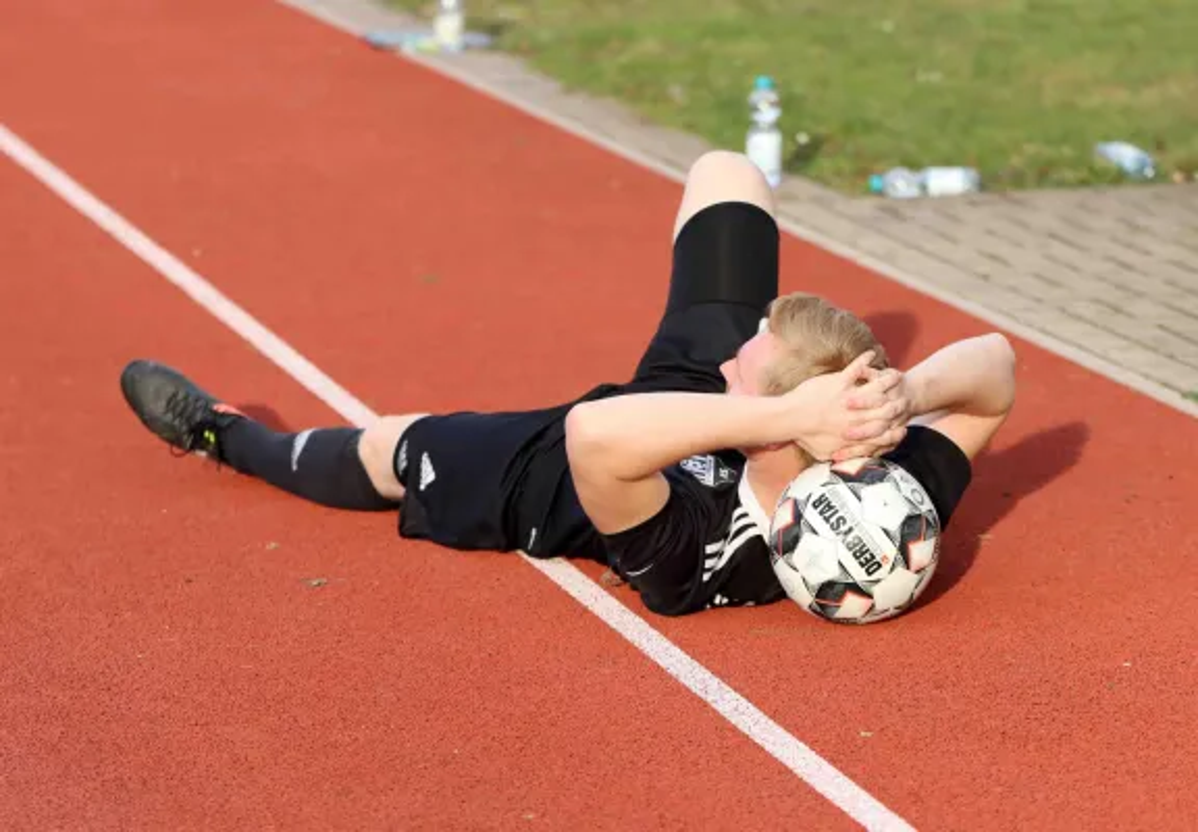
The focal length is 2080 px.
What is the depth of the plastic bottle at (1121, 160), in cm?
1191.4
